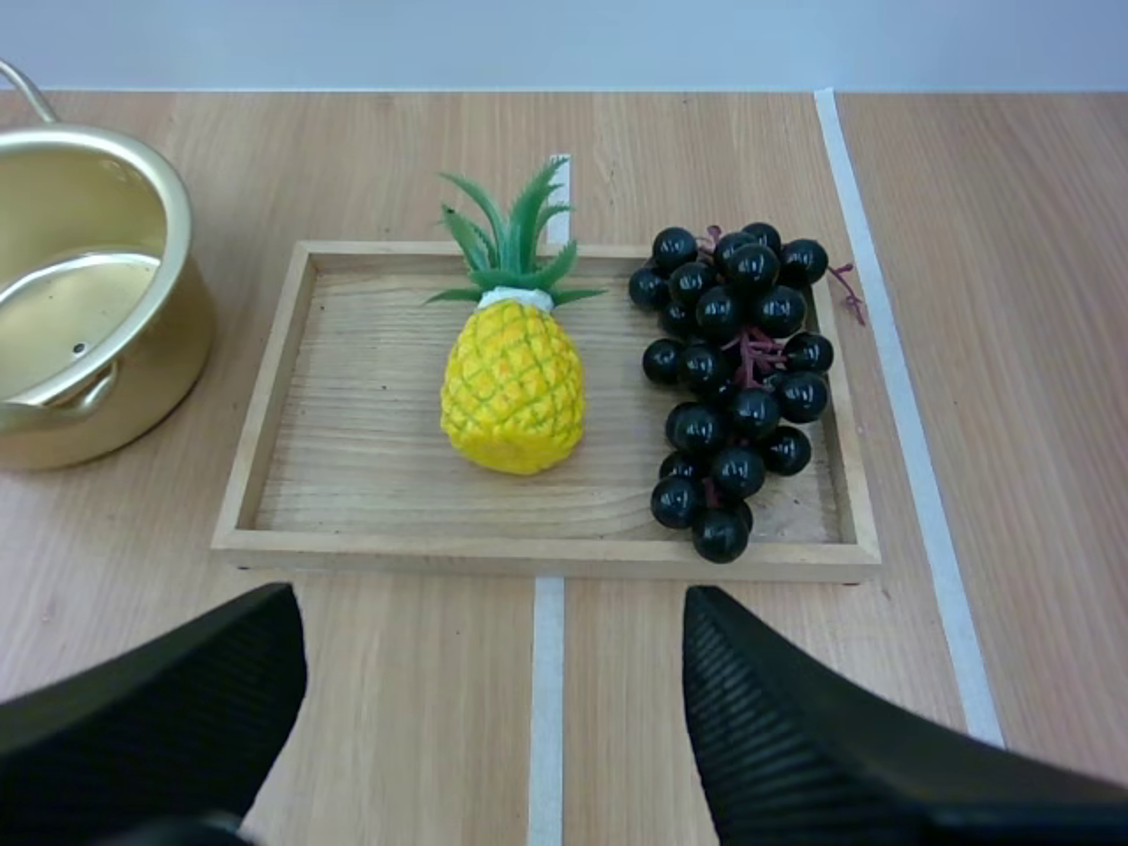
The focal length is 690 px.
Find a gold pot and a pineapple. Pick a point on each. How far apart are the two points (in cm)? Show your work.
Gold pot: pixel (76, 274), depth: about 34.9 cm
Pineapple: pixel (515, 371), depth: about 25.3 cm
Offset across the image: about 24.2 cm
Depth offset = 34.9 - 25.3 = 9.6 cm
Straight-line distance = sqrt(offset across the image^2 + depth offset^2) = sqrt(24.2^2 + 9.6^2) = 26.0 cm
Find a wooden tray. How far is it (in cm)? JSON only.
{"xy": [349, 480], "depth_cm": 29.6}
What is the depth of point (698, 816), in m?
0.241
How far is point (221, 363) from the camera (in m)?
0.334
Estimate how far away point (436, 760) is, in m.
0.252
